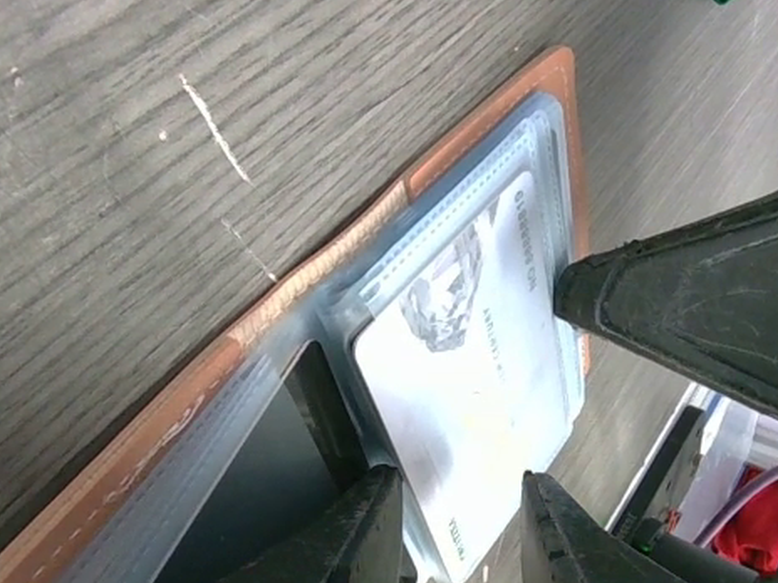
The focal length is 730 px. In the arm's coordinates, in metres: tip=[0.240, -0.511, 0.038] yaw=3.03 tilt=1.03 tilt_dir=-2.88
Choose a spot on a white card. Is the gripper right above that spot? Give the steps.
White card: at (478, 371)
Going straight down, the gripper lands at: (439, 471)
Gap right in the image ≈ 0.012 m
Gap up in the image ≈ 0.018 m
Image right, in the arm's axes = (cos(yaw), sin(yaw)) = (cos(3.03), sin(3.03)) = (-0.994, 0.111)
Image up, in the arm's axes = (-sin(yaw), cos(yaw)) = (-0.111, -0.994)
Move = gap right × image right + gap up × image up = 0.012 × (-0.994, 0.111) + 0.018 × (-0.111, -0.994) = (-0.014, -0.017) m
Target = tip + move = (0.240, -0.511) + (-0.014, -0.017) = (0.226, -0.528) m
Distance to move = √((-0.014)² + (-0.017)²) = 0.022 m
Lined up (within 0.02 m)? 0.022 ≥ 0.02, so no
